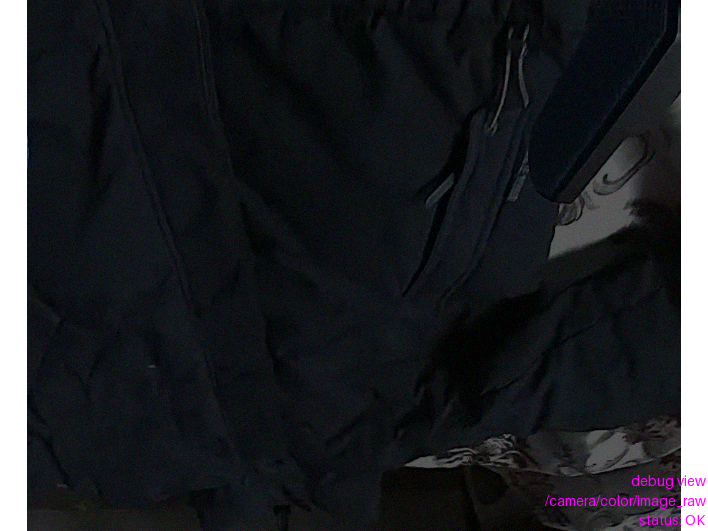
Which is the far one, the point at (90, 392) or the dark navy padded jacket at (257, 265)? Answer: point at (90, 392)
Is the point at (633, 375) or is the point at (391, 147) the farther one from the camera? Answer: point at (633, 375)
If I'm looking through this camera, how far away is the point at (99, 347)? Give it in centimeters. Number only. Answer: 47.9
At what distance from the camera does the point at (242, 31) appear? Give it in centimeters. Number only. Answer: 30.2
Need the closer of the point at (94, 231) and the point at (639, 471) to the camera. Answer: point at (94, 231)
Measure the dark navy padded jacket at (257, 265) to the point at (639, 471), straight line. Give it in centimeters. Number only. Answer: 60.3
